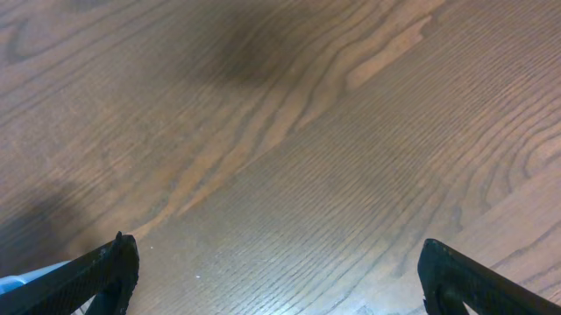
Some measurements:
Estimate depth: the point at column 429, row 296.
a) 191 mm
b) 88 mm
b) 88 mm
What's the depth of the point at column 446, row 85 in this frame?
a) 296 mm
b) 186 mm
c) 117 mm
a) 296 mm
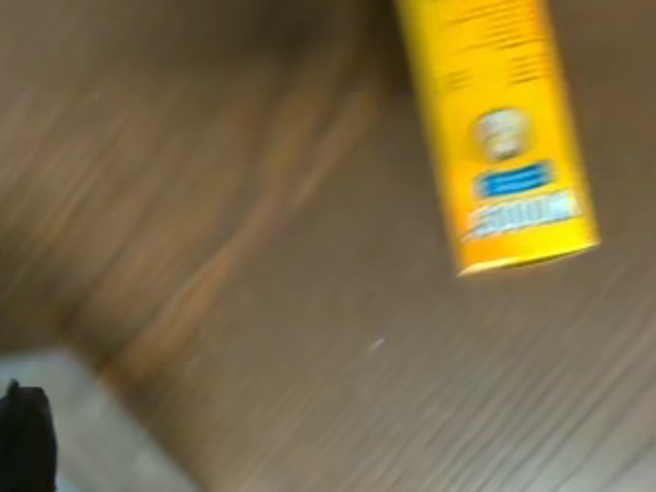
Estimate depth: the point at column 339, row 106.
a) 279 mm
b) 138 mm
a) 279 mm
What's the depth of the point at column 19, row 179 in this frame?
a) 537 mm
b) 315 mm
b) 315 mm
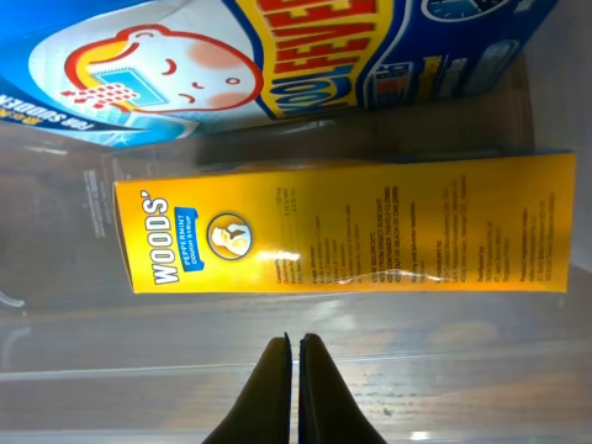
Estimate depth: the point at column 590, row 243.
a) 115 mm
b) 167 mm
b) 167 mm
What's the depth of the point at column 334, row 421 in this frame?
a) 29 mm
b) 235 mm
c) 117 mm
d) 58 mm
d) 58 mm
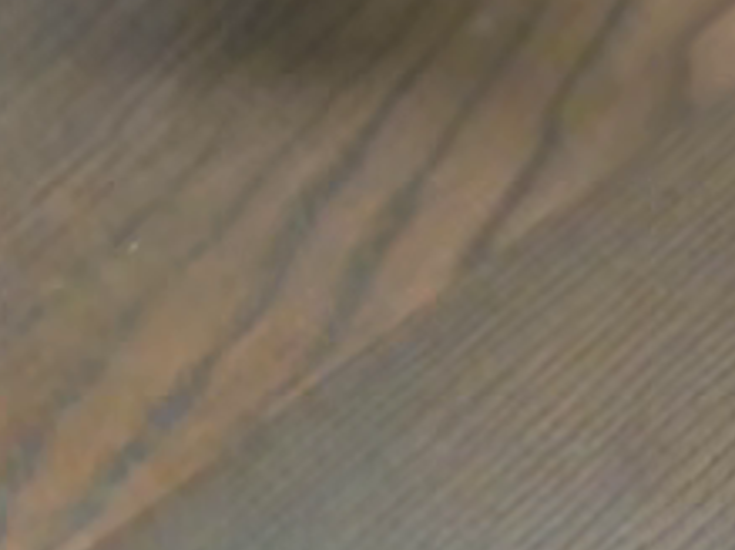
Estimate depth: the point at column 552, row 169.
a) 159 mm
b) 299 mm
b) 299 mm
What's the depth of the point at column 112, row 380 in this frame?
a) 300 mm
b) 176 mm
a) 300 mm
